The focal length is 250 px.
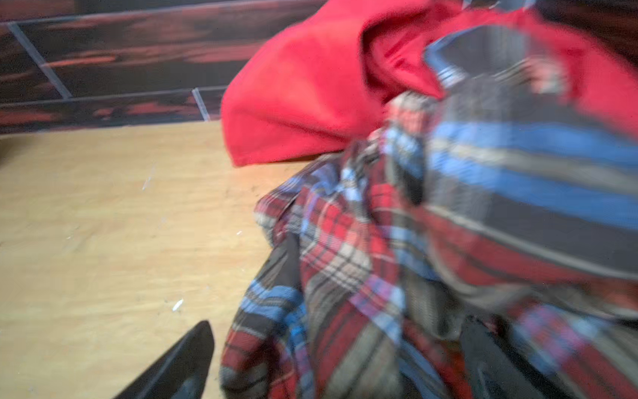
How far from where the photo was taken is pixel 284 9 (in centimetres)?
34.6

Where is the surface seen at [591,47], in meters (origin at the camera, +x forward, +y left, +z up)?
(0.209, -0.245, 0.128)

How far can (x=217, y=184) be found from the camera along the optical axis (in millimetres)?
311

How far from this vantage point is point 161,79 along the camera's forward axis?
420 millimetres

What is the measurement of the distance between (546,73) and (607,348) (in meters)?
0.149

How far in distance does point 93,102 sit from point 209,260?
1.388 ft

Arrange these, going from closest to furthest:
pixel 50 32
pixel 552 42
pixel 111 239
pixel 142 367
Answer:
pixel 142 367 → pixel 552 42 → pixel 111 239 → pixel 50 32

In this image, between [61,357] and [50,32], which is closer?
[61,357]

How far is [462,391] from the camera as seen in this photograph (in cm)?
10.2

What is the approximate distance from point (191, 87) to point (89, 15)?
0.490 feet

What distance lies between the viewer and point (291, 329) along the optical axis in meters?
0.158

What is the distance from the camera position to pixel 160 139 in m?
0.402

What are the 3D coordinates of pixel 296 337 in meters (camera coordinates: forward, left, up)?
(0.151, 0.013, -0.075)

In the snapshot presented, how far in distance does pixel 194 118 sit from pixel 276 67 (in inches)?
12.39

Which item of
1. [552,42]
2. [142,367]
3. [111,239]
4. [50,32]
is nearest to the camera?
[142,367]

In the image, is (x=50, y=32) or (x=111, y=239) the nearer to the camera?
(x=111, y=239)

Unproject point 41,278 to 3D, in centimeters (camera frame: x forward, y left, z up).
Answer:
(24.2, 24.8, -6.5)

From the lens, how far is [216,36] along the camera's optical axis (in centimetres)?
37.3

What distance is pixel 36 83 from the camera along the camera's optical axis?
43.4 centimetres

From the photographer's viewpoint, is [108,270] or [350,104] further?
[108,270]

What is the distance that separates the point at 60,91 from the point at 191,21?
27.5 cm

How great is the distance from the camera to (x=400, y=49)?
18.7 centimetres

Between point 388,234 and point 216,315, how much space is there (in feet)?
0.482
